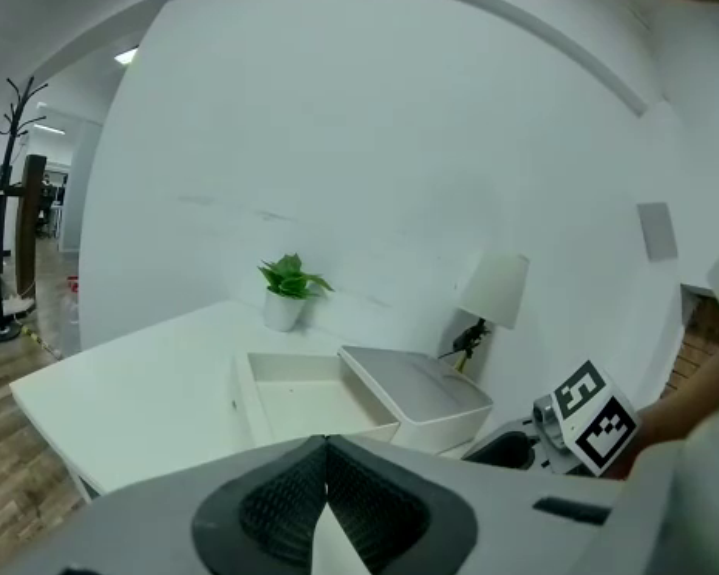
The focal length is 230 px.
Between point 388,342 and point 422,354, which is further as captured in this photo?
point 388,342

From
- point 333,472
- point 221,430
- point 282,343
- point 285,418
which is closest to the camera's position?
point 333,472

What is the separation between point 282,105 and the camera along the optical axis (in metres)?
0.633

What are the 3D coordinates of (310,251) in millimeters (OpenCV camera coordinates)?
(-143, -109, 678)

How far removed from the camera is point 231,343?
16.94 inches

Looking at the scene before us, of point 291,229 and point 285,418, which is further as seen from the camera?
point 291,229

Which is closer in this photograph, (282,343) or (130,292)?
(282,343)

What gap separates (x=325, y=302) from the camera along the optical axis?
69.3cm

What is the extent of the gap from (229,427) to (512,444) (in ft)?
1.163

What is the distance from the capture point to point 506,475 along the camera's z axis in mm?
53

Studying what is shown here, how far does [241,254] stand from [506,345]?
891mm

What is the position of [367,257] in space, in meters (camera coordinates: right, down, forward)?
(0.023, -0.087, 0.680)

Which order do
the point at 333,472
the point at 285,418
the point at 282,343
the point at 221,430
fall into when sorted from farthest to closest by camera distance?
the point at 282,343 > the point at 285,418 > the point at 221,430 > the point at 333,472

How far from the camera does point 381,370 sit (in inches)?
14.32

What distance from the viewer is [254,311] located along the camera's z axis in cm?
65.9

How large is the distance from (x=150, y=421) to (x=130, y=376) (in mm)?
99

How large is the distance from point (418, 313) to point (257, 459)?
666mm

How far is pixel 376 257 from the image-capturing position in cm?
68.1

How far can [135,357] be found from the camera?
257mm

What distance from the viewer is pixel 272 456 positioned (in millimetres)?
70

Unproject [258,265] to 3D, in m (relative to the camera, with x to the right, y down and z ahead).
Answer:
(-0.307, -0.076, 0.682)

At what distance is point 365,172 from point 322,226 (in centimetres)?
19.9

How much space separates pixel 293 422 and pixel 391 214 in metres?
0.586
